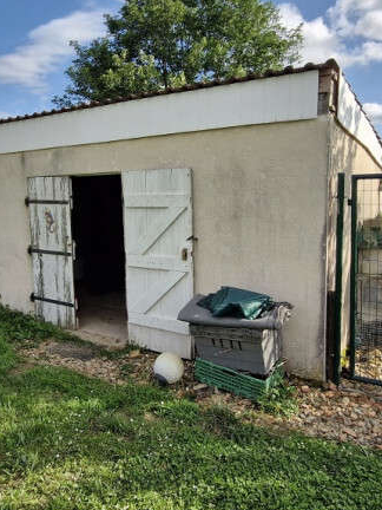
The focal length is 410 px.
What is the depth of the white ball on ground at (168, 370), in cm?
412.9
